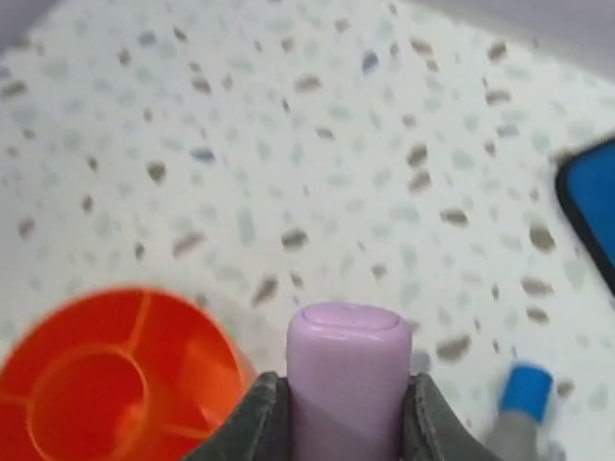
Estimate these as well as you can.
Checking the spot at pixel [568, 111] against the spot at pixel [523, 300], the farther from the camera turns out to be the spot at pixel [568, 111].
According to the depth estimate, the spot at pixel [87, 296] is 41.3cm from the camera.
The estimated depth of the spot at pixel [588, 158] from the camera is 50.4cm.
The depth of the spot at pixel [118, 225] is 55.2cm.
